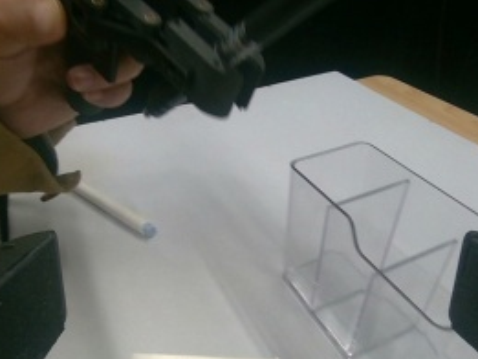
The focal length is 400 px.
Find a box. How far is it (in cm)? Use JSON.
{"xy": [378, 228], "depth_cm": 25.5}
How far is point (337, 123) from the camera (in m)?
0.504
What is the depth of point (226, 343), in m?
0.267
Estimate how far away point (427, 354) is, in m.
0.182
